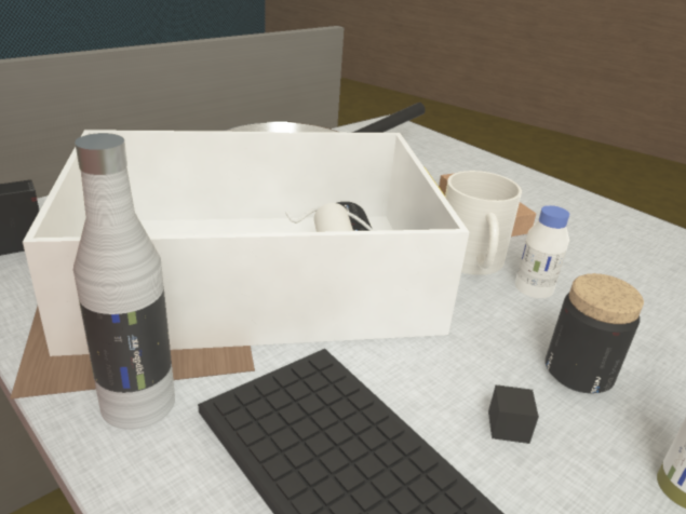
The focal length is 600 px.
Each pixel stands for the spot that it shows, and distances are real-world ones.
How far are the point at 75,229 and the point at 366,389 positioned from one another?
1.133 ft

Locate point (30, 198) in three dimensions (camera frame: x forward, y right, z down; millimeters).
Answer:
(670, -347, -65)

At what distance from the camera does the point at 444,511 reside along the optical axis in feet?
1.378

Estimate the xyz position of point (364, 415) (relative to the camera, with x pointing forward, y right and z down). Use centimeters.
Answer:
(49.4, 1.8, 13.0)

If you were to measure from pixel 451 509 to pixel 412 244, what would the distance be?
0.748ft

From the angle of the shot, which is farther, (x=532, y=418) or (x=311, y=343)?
(x=311, y=343)

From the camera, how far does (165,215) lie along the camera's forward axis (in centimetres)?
77.0

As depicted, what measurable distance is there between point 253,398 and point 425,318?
0.194 meters

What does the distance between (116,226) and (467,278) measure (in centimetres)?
43.3

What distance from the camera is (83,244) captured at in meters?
0.410

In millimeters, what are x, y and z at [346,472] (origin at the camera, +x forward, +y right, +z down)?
(442, 2, 158)

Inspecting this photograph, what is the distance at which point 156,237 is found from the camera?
19.96 inches

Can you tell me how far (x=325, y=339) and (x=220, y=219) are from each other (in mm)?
272

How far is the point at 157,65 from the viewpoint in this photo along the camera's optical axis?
3.357 ft

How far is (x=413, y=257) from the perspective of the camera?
55.8 centimetres

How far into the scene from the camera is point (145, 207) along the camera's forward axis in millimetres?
760

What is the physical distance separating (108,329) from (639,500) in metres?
0.416

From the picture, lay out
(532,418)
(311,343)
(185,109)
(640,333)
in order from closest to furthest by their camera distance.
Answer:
(532,418)
(311,343)
(640,333)
(185,109)

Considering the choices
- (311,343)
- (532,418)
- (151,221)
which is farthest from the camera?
(151,221)

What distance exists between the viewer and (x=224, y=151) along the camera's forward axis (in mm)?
739

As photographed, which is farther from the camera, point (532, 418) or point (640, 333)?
point (640, 333)

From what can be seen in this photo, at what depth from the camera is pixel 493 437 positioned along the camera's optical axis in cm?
50.1
